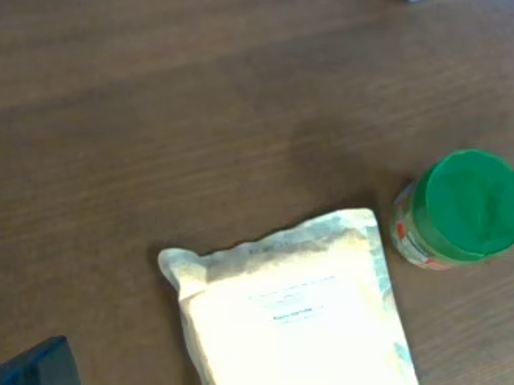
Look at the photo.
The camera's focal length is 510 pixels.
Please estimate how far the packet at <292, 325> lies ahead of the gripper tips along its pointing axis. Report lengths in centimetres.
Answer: ~18.1 centimeters.
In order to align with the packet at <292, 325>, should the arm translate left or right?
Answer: Left.
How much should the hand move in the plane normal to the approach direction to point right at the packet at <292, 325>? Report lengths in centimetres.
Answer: Left 2.4 centimeters / down 15.2 centimeters.
